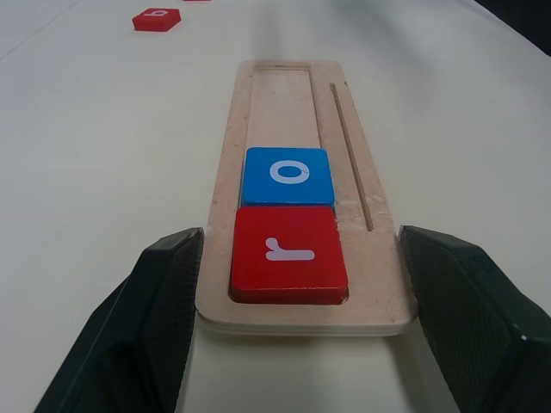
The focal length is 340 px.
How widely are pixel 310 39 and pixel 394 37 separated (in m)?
0.062

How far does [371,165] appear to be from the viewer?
133 millimetres

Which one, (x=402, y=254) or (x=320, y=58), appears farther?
(x=320, y=58)

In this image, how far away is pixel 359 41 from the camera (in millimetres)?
243

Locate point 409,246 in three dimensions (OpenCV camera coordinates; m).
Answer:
(0.038, 0.011, 0.096)

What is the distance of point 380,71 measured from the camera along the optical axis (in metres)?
0.207

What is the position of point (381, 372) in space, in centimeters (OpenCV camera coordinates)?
(2.7, 4.2, 8.5)

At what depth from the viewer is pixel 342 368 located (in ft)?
0.283

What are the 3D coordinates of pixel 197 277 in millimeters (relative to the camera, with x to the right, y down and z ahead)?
(-21, 19, 93)

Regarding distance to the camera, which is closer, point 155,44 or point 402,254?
point 402,254

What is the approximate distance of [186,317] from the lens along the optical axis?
0.081 metres

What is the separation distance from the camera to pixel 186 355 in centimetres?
8.0

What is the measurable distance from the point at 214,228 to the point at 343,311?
4.7cm

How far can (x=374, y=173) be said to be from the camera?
0.130m

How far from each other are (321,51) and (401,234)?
0.176 metres

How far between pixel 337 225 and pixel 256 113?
3.27 inches

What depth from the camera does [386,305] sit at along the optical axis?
89 mm

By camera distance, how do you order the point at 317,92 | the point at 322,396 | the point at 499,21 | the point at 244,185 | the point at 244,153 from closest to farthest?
1. the point at 322,396
2. the point at 244,185
3. the point at 244,153
4. the point at 317,92
5. the point at 499,21

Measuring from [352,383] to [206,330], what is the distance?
0.136 ft

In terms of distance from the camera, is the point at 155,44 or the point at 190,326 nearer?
the point at 190,326

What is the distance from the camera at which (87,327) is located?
0.063 meters

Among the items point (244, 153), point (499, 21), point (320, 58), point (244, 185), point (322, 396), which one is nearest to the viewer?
point (322, 396)
